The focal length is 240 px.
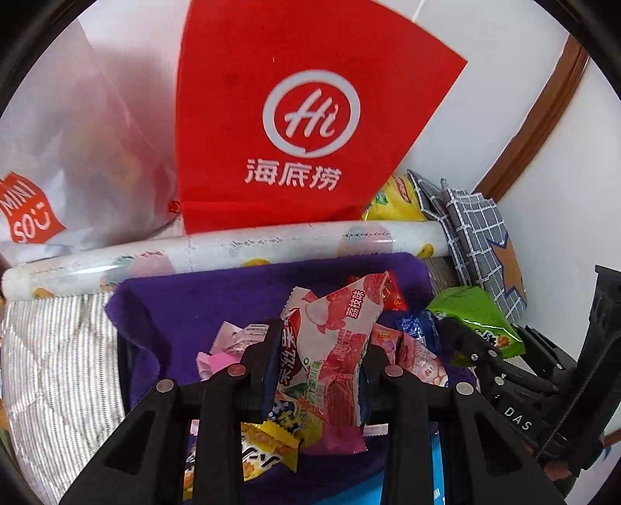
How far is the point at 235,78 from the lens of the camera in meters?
0.12

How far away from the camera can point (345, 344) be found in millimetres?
97

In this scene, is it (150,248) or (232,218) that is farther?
(232,218)

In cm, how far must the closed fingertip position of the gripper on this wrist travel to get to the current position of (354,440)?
11.0

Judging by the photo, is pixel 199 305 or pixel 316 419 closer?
pixel 316 419

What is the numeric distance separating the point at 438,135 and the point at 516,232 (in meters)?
0.36

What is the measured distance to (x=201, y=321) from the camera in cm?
19.6

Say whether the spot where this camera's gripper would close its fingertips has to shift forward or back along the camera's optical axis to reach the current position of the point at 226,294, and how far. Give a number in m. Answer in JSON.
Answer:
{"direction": "forward", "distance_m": 0.080}

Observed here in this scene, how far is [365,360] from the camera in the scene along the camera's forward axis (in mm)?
86

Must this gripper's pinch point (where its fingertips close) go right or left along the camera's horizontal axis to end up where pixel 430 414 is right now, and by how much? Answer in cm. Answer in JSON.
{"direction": "right", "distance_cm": 3.9}

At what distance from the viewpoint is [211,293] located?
202mm

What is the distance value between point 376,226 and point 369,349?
0.21 meters

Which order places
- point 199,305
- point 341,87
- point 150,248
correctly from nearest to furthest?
point 341,87, point 150,248, point 199,305

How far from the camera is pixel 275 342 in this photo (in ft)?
0.32

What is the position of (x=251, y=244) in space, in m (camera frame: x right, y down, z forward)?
(-0.058, -0.018, 0.212)

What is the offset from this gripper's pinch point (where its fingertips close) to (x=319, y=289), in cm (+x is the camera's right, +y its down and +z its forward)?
(0.4, -0.8, 12.3)

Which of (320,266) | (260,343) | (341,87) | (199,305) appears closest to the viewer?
(260,343)

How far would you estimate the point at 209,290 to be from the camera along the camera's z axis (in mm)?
200

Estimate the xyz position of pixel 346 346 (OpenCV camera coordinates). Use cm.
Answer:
(1.3, 3.5, 9.6)

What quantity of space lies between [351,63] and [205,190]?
172mm

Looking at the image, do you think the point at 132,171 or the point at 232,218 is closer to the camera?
the point at 132,171

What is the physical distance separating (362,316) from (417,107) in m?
0.20

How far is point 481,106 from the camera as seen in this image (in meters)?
0.31

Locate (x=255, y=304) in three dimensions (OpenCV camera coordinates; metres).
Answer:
(-0.057, 0.039, 0.223)

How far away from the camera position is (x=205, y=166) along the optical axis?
0.604 ft

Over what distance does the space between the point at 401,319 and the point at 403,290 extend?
0.132ft

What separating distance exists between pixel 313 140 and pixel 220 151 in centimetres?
8.2
